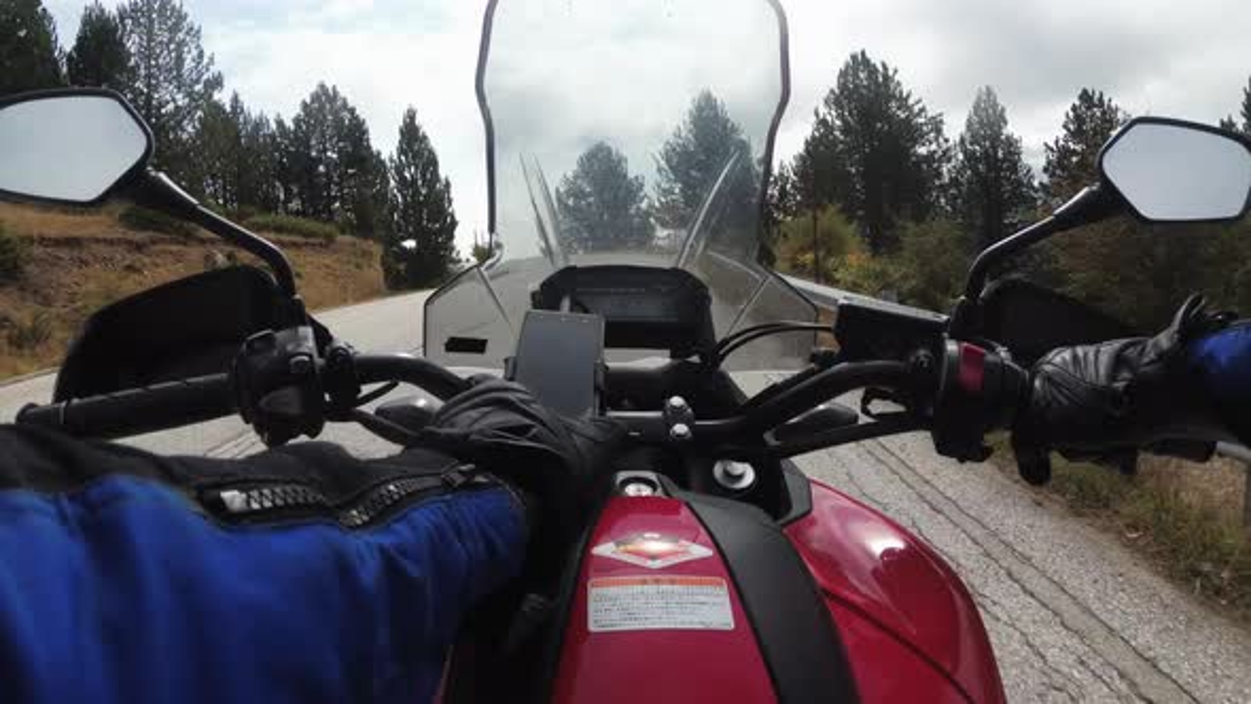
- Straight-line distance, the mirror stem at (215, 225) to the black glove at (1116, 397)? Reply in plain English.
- About 0.77 m apart.
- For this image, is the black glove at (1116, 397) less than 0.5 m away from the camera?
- no
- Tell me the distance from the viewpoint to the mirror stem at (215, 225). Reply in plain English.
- 1.06 m, roughly.
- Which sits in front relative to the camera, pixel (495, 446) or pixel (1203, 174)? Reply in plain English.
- Pixel (495, 446), by the look of it.
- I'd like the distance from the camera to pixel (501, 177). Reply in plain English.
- 1.51 m, roughly.
